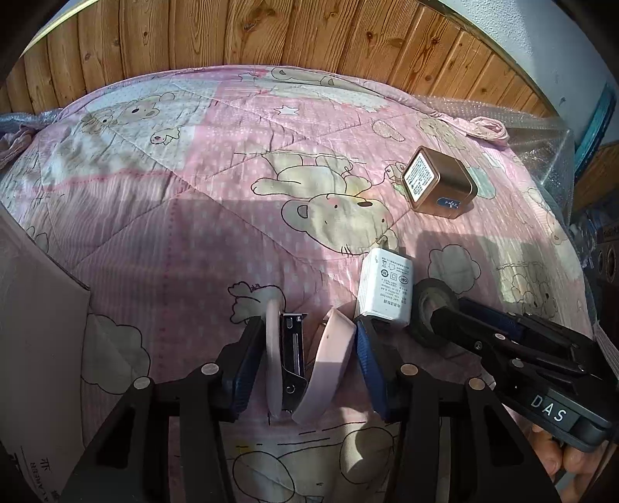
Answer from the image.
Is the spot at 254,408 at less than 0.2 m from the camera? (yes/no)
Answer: yes
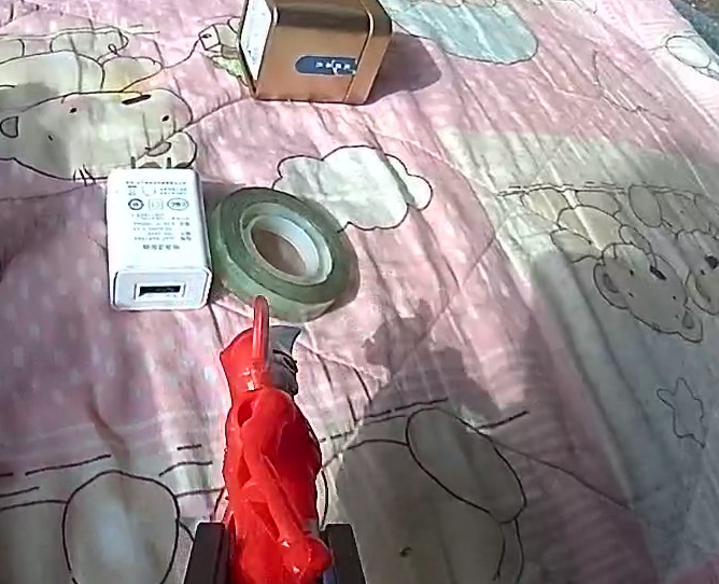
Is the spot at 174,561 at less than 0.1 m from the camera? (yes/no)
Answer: no
